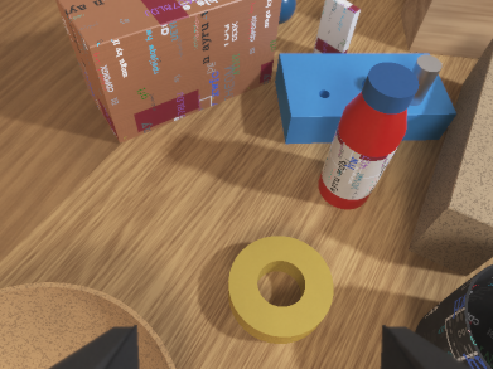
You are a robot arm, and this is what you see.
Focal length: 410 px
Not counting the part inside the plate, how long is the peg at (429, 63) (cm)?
3.6

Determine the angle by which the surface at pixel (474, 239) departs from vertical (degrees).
0

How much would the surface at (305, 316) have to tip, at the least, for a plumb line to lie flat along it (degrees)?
90

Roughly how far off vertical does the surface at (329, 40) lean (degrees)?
0

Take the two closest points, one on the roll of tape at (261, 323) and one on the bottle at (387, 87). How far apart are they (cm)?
5.1

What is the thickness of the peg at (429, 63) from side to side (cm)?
2.0

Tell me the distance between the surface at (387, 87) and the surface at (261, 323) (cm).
16.0

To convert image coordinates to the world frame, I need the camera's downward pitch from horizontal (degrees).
56

